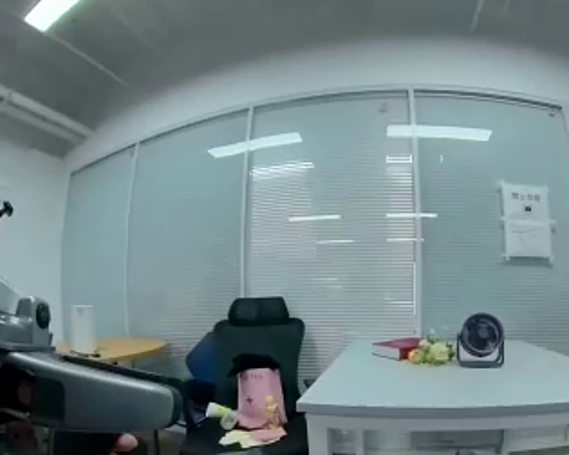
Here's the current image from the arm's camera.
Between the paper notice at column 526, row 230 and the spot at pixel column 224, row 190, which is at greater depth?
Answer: The spot at pixel column 224, row 190
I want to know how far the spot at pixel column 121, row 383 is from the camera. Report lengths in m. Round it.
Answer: 0.12 m
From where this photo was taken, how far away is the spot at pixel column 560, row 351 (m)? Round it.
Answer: 0.99 m
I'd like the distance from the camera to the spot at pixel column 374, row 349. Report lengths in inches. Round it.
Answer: 41 in
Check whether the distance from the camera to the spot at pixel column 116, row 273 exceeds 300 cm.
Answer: No
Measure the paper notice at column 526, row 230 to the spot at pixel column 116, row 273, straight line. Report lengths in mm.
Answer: 3065 mm
